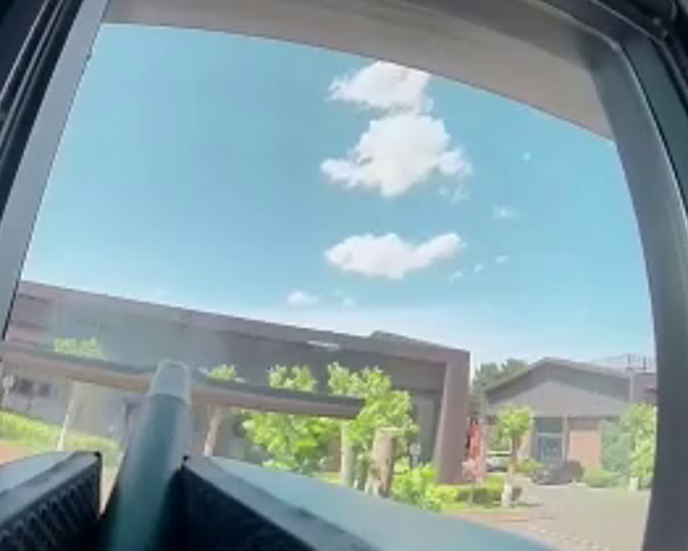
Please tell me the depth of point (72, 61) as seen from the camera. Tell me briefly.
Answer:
Estimated at 0.244 metres.
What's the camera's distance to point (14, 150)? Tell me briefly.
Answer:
I'd estimate 0.187 metres.
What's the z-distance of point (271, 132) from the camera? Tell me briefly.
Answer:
Its depth is about 0.361 metres.
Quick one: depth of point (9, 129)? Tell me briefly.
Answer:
The camera is 0.180 metres from point (9, 129).
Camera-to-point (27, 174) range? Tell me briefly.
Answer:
The camera is 0.204 metres from point (27, 174).
